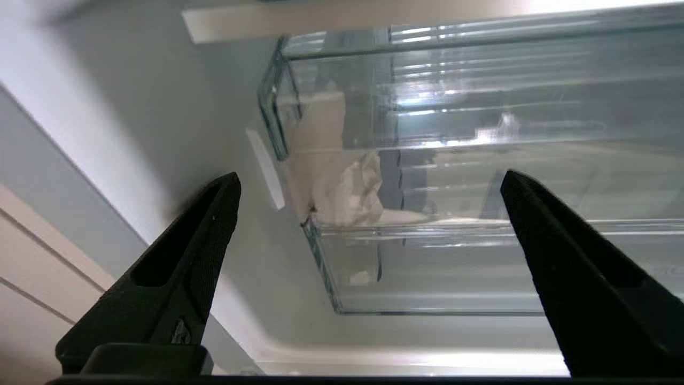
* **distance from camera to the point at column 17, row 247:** 0.178 m
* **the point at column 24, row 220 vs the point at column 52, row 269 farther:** the point at column 52, row 269
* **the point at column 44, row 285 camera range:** 0.210 m
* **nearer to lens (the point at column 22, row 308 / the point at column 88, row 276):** the point at column 88, row 276
